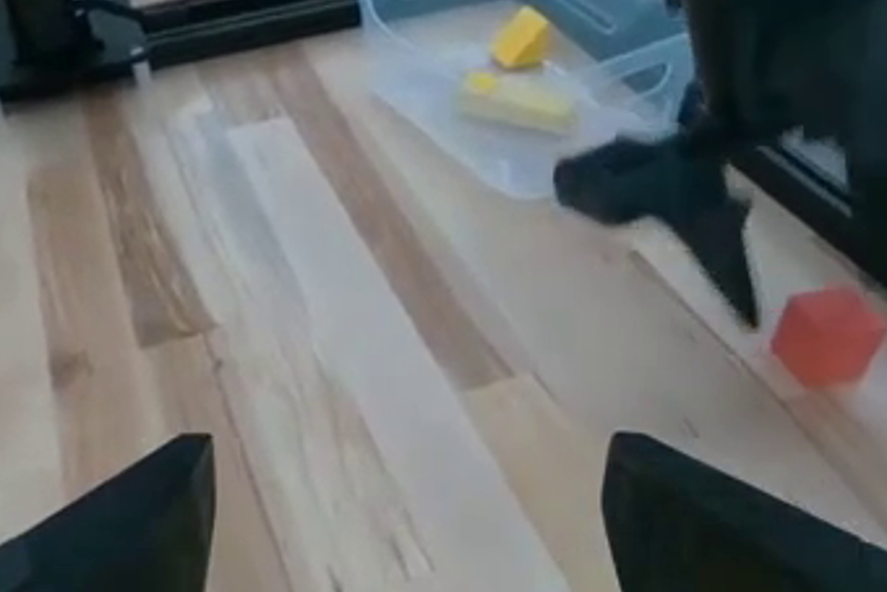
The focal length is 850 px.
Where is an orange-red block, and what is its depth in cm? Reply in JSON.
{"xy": [830, 332], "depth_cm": 36.5}
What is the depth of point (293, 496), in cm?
35.3
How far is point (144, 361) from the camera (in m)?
0.416
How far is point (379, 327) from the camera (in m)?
0.424
